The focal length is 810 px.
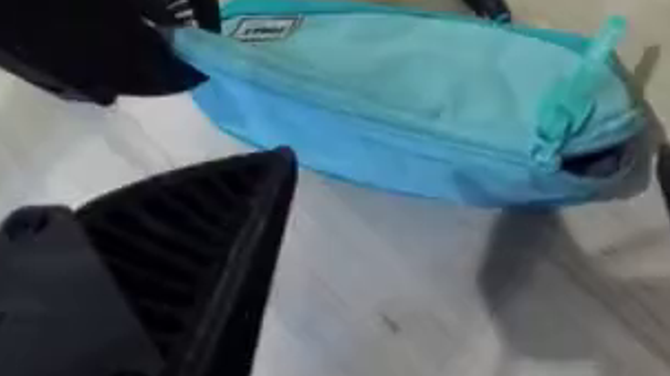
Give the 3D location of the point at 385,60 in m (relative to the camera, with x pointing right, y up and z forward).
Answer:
(0.021, 0.053, 0.335)

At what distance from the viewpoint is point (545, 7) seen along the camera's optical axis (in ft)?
1.244

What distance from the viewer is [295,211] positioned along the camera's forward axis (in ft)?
1.430

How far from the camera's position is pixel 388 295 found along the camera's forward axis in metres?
0.413

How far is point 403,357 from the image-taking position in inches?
16.13

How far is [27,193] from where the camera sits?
509mm

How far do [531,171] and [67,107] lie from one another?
0.306 metres

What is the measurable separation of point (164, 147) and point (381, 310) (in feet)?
0.505

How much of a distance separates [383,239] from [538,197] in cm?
11.1

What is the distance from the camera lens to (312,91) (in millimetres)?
325

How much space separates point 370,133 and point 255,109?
59mm

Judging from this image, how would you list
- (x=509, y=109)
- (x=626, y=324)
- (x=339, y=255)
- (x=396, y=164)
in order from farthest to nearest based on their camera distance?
(x=339, y=255), (x=626, y=324), (x=396, y=164), (x=509, y=109)

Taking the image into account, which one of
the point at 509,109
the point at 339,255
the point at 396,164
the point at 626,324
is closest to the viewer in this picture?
the point at 509,109

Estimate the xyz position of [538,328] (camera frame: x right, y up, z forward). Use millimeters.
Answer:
(96, -67, 382)

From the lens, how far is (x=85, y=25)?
1.045 ft

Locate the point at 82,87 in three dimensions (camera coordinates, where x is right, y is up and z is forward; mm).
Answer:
(-94, 39, 323)

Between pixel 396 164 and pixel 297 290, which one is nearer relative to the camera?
pixel 396 164

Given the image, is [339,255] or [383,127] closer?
[383,127]

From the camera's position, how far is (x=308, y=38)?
36.3 cm

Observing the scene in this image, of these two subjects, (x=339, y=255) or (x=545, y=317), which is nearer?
(x=545, y=317)

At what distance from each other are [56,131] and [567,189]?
31.8cm

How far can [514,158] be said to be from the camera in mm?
294

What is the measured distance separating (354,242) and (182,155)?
0.369 feet
